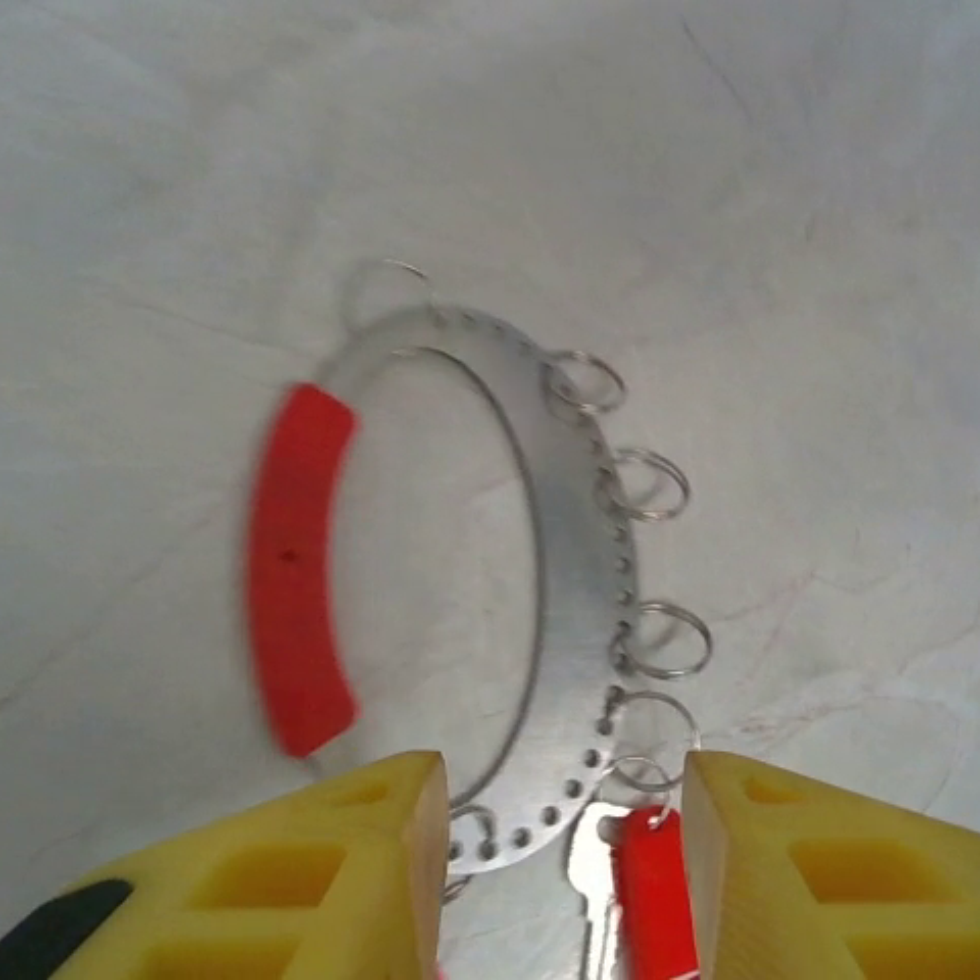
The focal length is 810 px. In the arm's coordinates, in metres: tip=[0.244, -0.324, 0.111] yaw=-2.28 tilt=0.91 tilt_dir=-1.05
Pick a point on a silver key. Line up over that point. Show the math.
Silver key: pixel (591, 868)
Spot straight below the gripper: (396, 805)
Gap right in the picture ≈ 0.045 m
Gap up in the picture ≈ -0.014 m
Picture right, in the arm's axes = (cos(yaw), sin(yaw)) = (cos(-2.28), sin(-2.28)) = (-0.651, -0.759)
Picture up, in the arm's axes = (-sin(yaw), cos(yaw)) = (0.759, -0.651)
Move = gap right · picture right + gap up · picture up = 0.045 · (-0.651, -0.759) + (-0.014) · (0.759, -0.651) = (-0.040, -0.025) m
Goal = tip + move = (0.244, -0.324) + (-0.040, -0.025) = (0.204, -0.349) m
Length of the move = √((-0.040)² + (-0.025)²) = 0.047 m
Lined up to begin with (within 0.02 m)? 0.047 ≥ 0.02, so no
